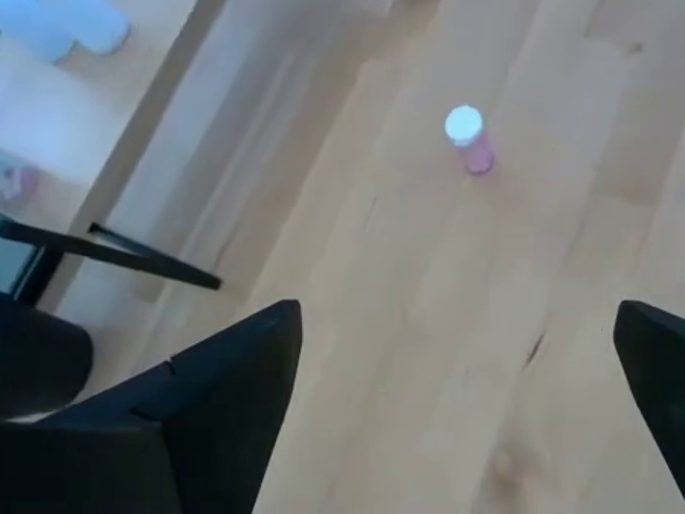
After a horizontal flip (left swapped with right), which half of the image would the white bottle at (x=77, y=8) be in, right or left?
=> right
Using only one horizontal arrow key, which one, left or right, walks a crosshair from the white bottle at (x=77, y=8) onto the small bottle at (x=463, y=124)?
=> right
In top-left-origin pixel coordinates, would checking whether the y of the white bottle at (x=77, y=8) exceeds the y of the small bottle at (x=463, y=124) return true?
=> no
